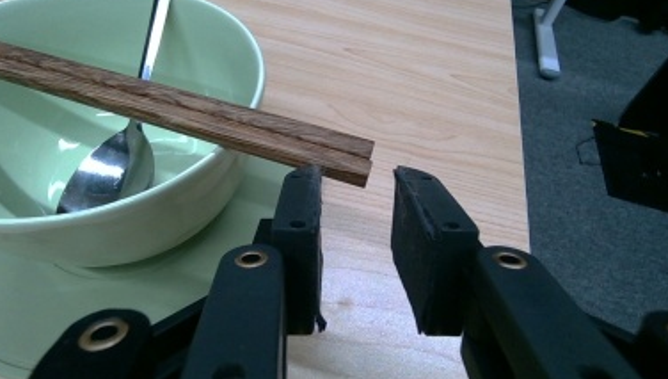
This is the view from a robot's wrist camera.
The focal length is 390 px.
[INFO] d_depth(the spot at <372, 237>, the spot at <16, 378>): 52 millimetres.
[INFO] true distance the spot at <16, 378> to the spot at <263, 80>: 131 millimetres.
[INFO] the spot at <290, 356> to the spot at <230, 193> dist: 65 millimetres.
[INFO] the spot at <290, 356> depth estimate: 144 millimetres.
